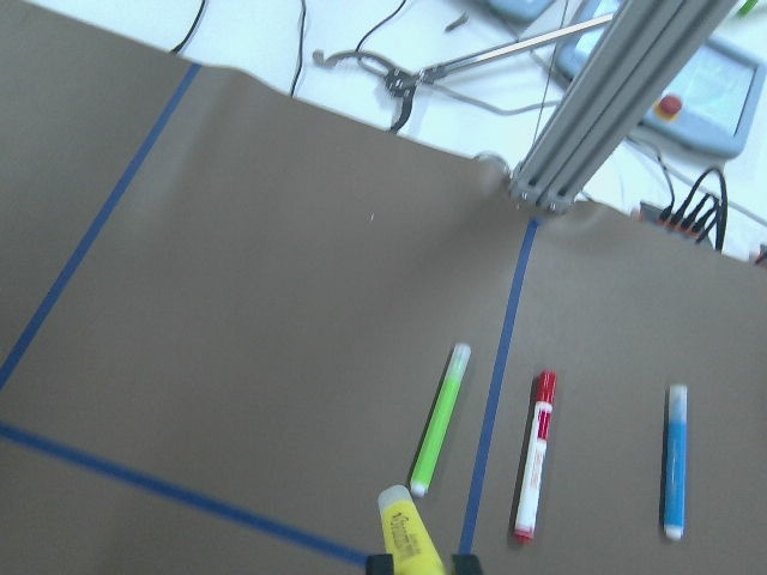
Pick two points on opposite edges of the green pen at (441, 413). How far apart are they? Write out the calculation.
Real size: about 14.3 cm
Opposite edges: (415, 494), (465, 343)
Apparent size = sqrt((465 - 415)^2 + (494 - 343)^2) = 159 px
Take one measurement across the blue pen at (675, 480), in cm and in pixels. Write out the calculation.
Real size: about 14.0 cm
Opposite edges: (674, 539), (677, 385)
Apparent size = sqrt((677 - 674)^2 + (539 - 385)^2) = 154 px
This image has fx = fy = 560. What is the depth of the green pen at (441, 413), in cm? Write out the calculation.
Distance from the camera = focal length * real size / apparent size = 560 * 14.3 / 159 = 50.4 cm
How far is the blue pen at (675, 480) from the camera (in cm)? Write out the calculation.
Distance from the camera = focal length * real size / apparent size = 560 * 14.0 / 154 = 50.9 cm
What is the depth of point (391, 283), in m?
0.540
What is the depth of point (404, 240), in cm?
56.2
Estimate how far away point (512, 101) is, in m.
0.800
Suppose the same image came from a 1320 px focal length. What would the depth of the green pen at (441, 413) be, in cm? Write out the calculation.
Distance from the camera = focal length * real size / apparent size = 1320 * 14.3 / 159 = 118.7 cm
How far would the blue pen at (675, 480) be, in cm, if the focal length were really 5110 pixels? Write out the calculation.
Distance from the camera = focal length * real size / apparent size = 5110 * 14.0 / 154 = 464.5 cm
